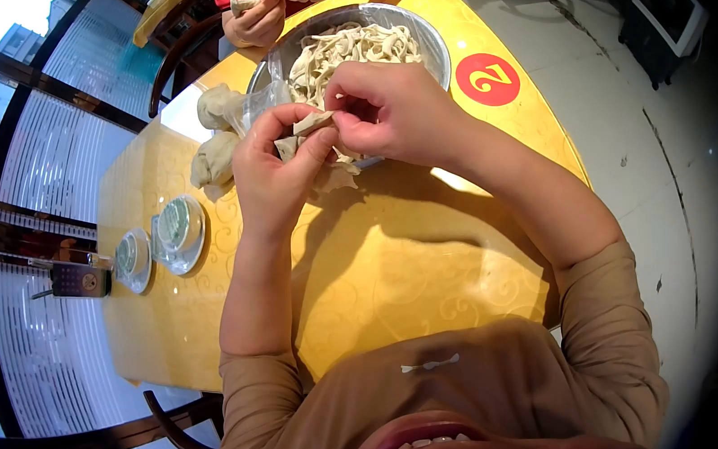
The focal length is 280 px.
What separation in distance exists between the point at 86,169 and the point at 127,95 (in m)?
0.63

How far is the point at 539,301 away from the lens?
0.901 feet

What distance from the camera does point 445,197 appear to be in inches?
12.89

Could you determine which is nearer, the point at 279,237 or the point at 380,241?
the point at 279,237

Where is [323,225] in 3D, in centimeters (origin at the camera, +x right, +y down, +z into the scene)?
(-4.8, 0.1, 37.0)

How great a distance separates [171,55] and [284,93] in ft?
2.36

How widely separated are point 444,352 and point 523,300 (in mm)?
122

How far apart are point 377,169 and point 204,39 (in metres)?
1.46

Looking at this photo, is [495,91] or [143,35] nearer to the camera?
[495,91]

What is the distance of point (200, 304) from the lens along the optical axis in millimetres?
419

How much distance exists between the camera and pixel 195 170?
38.9 cm

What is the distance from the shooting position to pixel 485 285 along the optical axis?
11.80 inches

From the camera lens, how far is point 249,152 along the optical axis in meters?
0.19

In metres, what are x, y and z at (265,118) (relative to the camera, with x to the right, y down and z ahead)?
(-0.071, -0.081, 0.191)

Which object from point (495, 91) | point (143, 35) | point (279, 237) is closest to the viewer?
point (279, 237)

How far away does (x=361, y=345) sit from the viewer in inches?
12.93

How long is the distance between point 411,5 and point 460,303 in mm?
492

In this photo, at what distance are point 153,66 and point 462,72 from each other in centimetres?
218.5

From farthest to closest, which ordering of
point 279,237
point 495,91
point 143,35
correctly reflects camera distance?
point 143,35
point 495,91
point 279,237

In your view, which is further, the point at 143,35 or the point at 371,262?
the point at 143,35

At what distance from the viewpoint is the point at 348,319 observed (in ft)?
1.12

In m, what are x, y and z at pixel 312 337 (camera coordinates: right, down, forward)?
(-0.061, 0.155, 0.351)

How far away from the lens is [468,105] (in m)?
0.34
